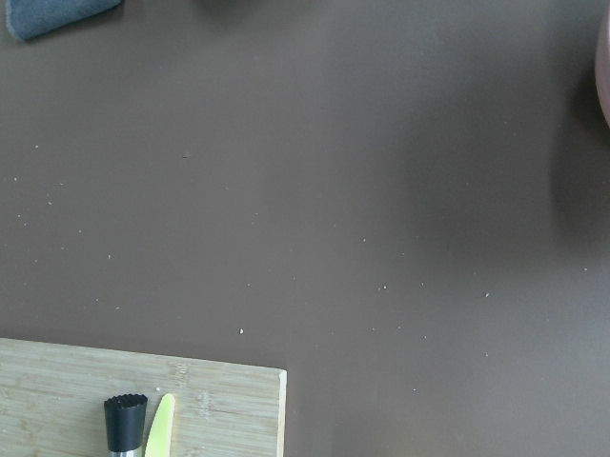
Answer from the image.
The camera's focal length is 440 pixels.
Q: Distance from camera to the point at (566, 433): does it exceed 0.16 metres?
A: Yep.
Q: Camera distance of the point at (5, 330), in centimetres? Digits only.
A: 42.0
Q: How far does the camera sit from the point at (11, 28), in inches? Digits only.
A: 17.1
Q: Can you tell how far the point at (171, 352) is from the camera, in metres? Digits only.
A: 0.378
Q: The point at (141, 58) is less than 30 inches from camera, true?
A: Yep.
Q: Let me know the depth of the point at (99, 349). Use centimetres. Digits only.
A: 37.9
